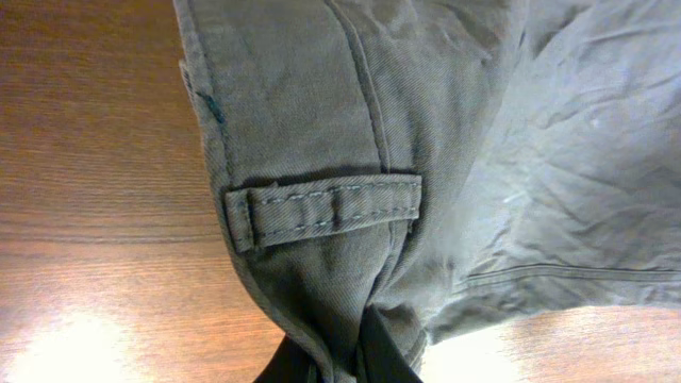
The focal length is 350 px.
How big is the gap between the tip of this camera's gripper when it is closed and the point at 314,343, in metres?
0.028

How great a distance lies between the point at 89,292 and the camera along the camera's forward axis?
229mm

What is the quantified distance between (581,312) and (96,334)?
41.5cm

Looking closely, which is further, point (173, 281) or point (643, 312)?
point (643, 312)

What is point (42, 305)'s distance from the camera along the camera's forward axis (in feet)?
0.737

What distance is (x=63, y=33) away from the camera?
0.634ft

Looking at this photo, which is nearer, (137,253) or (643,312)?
(137,253)

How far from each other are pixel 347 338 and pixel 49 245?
0.761 ft

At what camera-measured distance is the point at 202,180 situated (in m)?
0.228

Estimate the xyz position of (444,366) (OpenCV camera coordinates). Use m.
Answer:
(0.093, 0.158, 0.312)

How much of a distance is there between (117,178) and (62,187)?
0.032m

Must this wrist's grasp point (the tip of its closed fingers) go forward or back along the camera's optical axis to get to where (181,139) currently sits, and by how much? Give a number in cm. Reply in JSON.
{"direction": "forward", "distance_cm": 12.4}

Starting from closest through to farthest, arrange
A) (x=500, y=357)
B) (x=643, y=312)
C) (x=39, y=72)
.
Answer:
(x=39, y=72), (x=500, y=357), (x=643, y=312)

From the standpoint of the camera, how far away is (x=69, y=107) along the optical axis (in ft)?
0.663

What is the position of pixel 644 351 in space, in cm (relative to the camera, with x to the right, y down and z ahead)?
(32.6, 17.1, 36.8)

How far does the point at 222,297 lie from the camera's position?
9.86 inches

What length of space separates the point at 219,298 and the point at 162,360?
6.3cm

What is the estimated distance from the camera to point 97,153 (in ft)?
0.692

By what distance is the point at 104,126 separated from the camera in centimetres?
20.8

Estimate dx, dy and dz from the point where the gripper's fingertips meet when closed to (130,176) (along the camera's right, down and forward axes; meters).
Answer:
(-0.133, -0.044, 0.123)

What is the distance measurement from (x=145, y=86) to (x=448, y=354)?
31.8 centimetres

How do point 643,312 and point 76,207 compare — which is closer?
point 76,207

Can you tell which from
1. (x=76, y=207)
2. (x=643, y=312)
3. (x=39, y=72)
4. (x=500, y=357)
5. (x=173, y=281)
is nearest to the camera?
(x=39, y=72)

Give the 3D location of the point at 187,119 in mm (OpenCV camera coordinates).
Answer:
(-97, -46, 218)

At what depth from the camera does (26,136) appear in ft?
0.659

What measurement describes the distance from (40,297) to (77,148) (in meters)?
0.103

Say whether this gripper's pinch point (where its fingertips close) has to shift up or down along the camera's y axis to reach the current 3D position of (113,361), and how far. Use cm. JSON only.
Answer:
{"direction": "down", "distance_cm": 8.7}
